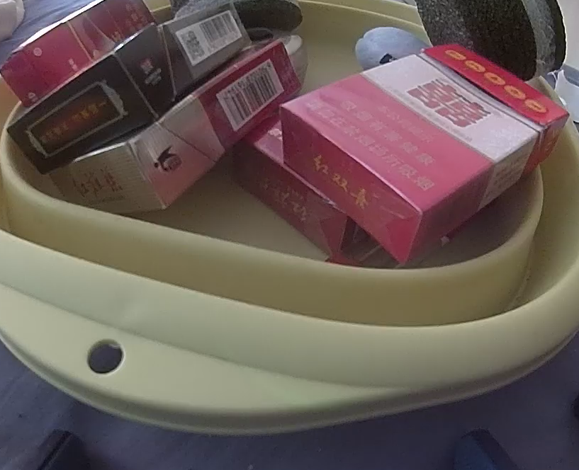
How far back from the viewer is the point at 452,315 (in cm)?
9.5

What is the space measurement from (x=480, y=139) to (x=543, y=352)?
57 millimetres

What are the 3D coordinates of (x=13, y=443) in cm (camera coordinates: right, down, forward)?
(-7.1, 5.0, 8.6)

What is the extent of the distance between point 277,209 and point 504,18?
0.114m

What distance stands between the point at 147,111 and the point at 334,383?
88mm

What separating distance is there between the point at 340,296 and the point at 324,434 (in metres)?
0.039

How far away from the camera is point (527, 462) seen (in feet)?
0.330

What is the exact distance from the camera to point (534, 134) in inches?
4.40

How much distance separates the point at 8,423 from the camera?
89mm

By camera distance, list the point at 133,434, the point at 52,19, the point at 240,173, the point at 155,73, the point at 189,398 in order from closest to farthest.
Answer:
the point at 189,398 → the point at 133,434 → the point at 155,73 → the point at 240,173 → the point at 52,19

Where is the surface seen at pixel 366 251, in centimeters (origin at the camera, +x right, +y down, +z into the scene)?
(2.2, 0.4, 12.4)

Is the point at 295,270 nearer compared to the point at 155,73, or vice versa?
the point at 295,270

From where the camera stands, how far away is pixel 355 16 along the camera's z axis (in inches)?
8.72

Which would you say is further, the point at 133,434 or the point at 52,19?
the point at 52,19

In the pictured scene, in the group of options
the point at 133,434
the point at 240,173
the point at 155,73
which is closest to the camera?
the point at 133,434

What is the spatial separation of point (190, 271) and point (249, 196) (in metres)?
0.057

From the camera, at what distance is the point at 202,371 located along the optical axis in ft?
0.236

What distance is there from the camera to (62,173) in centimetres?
12.4

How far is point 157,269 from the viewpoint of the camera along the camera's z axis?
91 millimetres

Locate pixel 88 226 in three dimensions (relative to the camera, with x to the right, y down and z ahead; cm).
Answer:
(-4.6, -0.3, 9.2)

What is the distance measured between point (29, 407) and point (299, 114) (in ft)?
0.341

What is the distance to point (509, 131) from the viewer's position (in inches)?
4.38
